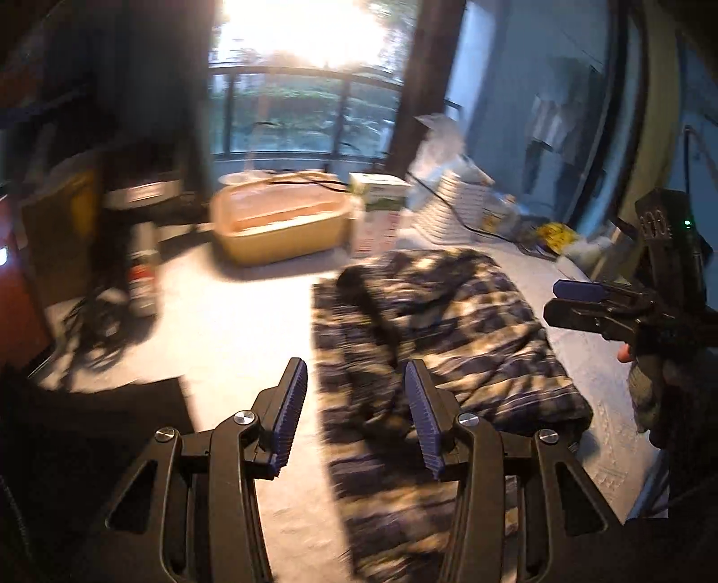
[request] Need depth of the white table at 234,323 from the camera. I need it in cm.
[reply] I'd estimate 23.5 cm.
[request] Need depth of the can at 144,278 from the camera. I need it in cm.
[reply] I'd estimate 19.4 cm.
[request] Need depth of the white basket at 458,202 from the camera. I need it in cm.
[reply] I'd estimate 39.8 cm.
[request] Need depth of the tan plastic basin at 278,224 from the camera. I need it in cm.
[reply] I'd estimate 28.2 cm.
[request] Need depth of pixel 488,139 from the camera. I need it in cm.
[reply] I'd estimate 179.7 cm.
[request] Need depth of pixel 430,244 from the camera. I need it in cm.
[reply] I'd estimate 43.8 cm.
